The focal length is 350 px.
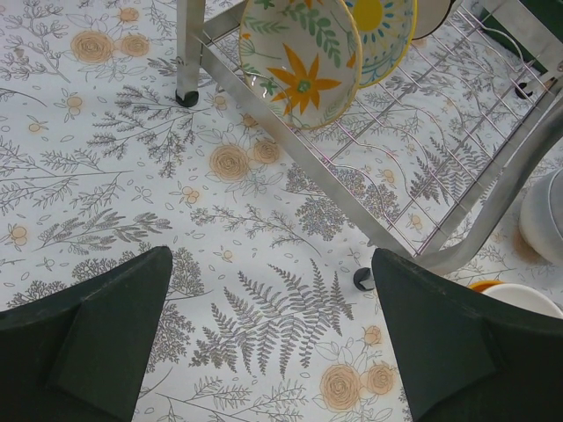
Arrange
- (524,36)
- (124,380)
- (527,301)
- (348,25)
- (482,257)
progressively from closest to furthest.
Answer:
(124,380) < (348,25) < (527,301) < (482,257) < (524,36)

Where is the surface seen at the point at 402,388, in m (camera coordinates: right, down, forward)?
(0.122, 0.166, 0.327)

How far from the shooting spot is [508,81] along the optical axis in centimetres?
48.4

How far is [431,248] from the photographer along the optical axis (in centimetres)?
30.5

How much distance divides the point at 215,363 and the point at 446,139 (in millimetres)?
368

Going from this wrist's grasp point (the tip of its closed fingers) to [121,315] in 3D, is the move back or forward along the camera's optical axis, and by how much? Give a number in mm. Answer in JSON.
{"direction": "back", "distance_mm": 46}

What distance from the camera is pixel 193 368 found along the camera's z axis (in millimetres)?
288

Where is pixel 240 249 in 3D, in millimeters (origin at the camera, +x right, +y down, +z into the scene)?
(-32, 33, 326)

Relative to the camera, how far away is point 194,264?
31.2cm

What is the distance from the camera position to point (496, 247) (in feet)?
1.31

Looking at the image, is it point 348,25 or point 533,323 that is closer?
point 533,323

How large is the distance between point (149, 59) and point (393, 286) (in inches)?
13.58

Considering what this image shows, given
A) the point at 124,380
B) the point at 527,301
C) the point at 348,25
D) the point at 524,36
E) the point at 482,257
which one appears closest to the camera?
the point at 124,380

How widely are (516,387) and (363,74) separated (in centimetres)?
33.2

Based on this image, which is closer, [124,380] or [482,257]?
[124,380]

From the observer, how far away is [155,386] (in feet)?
0.91

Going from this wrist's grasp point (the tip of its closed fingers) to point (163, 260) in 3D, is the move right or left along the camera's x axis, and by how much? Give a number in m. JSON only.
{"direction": "left", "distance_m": 0.044}

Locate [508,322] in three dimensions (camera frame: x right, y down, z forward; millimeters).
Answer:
(49, 22, 71)

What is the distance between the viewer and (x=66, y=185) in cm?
30.4

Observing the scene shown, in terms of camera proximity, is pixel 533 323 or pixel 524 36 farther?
pixel 524 36

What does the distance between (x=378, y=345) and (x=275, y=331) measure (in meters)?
0.10

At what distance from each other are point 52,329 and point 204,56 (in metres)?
0.28

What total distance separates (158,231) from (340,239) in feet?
0.58

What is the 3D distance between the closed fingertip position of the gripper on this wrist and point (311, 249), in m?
0.20

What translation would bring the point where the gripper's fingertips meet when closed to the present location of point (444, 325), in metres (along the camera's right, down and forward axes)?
(0.045, 0.011, -0.061)

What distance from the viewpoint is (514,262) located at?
400 millimetres

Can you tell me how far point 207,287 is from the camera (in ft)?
1.01
